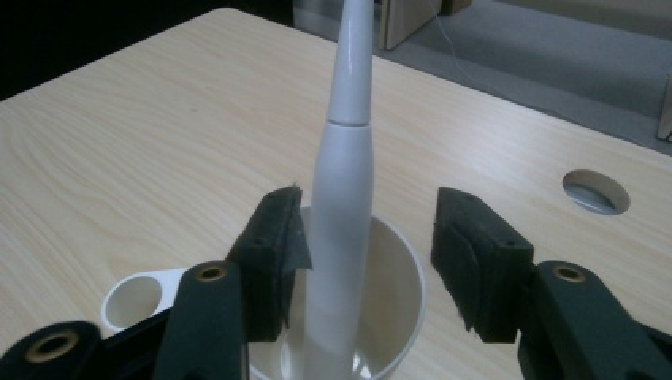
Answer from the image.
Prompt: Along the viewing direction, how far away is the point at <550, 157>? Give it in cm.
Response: 32.2 cm

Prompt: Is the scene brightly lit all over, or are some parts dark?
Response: The tabletop is fairly well lit, but the top left corner is almost black.

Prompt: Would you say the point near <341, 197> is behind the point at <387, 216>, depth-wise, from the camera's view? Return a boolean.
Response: false

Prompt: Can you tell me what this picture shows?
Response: A robot gripper's two dark fingers are open on either side of a slim white object standing in a pale round container on a light wood-grain table.

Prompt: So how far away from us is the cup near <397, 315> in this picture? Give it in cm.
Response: 15.8 cm

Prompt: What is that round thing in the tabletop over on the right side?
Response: A hole in the table

